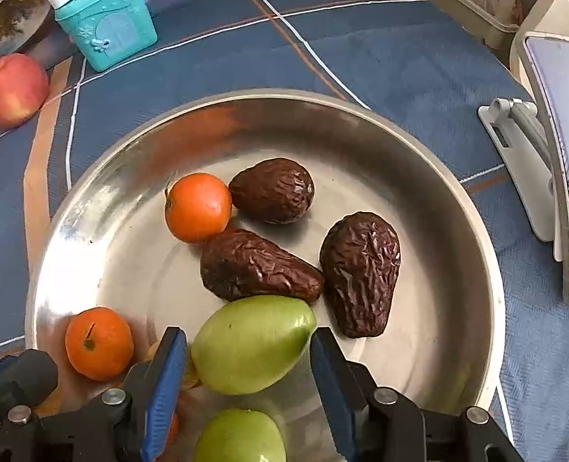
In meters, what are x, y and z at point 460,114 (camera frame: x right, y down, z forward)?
(0.132, -0.086, 0.202)

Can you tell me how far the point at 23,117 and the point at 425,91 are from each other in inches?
13.82

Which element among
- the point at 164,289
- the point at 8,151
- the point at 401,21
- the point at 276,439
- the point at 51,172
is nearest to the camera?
the point at 276,439

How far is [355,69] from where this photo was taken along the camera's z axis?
22.1cm

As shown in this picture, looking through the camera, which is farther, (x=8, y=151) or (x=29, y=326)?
(x=8, y=151)

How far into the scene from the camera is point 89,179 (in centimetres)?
15.5

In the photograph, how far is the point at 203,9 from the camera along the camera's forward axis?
279mm

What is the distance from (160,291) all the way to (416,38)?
294 mm

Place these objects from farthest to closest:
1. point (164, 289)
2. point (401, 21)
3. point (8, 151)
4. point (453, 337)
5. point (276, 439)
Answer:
1. point (401, 21)
2. point (8, 151)
3. point (164, 289)
4. point (453, 337)
5. point (276, 439)

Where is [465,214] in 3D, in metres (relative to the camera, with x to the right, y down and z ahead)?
(0.086, -0.009, 0.137)

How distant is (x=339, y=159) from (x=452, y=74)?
0.150 meters

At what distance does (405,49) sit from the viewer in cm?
23.3

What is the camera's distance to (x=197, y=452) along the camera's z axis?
10.5 cm

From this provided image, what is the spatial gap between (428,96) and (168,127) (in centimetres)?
18.3

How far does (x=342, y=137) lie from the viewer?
0.171 metres

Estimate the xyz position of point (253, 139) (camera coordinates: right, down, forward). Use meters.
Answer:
(-0.017, -0.053, 0.183)

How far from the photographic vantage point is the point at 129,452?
5.3 centimetres

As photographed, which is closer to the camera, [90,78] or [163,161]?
[163,161]

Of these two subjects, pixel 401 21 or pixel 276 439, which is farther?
pixel 401 21

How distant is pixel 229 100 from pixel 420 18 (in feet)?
0.798

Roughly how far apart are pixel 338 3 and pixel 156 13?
0.643 feet

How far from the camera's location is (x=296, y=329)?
0.121 metres

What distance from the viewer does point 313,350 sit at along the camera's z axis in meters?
0.111
